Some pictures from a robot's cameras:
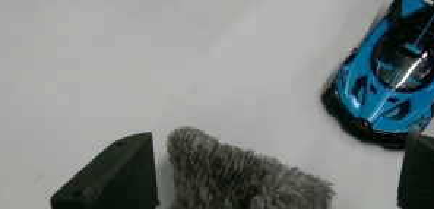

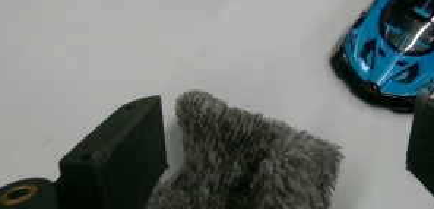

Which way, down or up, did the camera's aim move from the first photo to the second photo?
down
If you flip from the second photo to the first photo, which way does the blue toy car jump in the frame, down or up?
down
